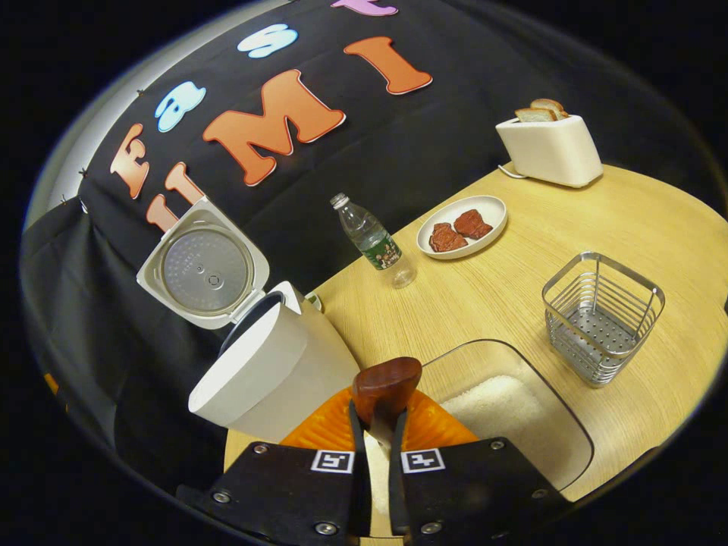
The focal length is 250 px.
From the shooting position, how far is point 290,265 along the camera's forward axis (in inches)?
31.48

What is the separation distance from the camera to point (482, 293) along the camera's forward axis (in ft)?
1.056

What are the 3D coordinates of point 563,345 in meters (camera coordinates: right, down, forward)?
(0.198, 0.081, 0.171)

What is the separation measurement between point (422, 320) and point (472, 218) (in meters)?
0.273

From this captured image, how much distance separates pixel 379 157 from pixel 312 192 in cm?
22.7

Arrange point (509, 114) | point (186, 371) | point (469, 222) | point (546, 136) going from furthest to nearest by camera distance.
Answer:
point (186, 371) → point (509, 114) → point (469, 222) → point (546, 136)

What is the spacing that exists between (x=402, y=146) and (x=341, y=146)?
0.174m

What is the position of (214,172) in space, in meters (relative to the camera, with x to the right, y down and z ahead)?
(-0.465, -0.353, 0.587)

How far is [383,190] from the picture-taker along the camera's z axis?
26.97 inches

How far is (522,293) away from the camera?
0.273 meters

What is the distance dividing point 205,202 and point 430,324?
1.472 ft

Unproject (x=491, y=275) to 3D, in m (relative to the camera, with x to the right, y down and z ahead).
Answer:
(0.195, 0.004, 0.338)

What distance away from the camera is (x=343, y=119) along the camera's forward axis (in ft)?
1.816

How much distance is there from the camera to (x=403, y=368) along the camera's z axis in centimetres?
10.0

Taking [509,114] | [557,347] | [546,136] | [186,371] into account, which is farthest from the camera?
[186,371]

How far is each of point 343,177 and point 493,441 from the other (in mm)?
716

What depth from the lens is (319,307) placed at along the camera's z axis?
2.002 feet

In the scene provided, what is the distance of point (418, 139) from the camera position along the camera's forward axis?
601 millimetres

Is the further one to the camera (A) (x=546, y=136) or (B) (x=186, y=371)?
(B) (x=186, y=371)

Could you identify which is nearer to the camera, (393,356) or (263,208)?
(393,356)

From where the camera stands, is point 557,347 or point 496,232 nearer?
point 557,347

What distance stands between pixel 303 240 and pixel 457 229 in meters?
0.479

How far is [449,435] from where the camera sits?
0.244 ft
